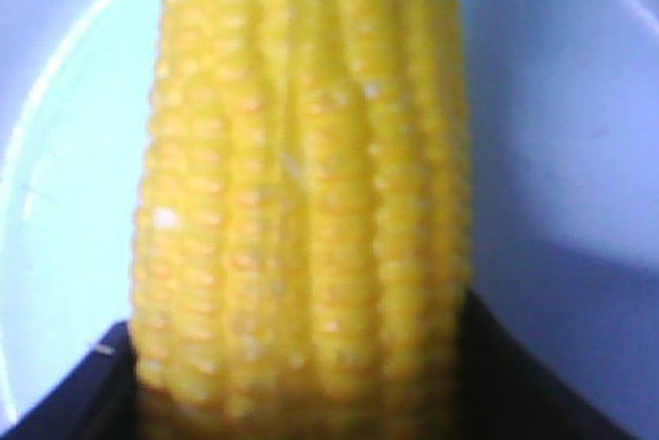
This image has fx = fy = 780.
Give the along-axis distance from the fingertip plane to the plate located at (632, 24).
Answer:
About 2.6 centimeters along the axis.
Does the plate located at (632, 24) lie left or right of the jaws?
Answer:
Easy: right.
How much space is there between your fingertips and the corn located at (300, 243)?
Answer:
The gap is 3.2 centimeters.
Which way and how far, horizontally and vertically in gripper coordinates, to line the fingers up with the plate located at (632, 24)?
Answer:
The gripper should go 5.1 centimeters to the right and 4.8 centimeters up.
